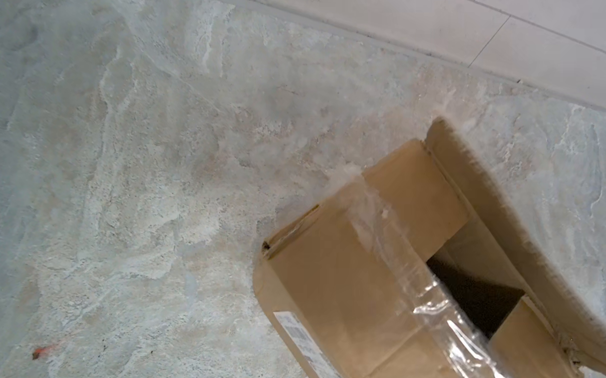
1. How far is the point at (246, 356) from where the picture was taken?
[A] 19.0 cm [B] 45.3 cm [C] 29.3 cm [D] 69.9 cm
C
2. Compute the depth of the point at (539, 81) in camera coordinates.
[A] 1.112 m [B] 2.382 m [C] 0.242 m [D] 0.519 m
D
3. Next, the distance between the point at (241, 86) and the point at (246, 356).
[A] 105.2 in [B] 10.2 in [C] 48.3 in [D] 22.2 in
B
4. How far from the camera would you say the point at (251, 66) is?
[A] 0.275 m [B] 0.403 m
B
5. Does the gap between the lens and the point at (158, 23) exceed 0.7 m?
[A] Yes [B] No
B
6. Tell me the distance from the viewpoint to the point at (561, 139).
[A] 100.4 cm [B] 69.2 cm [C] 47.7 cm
C
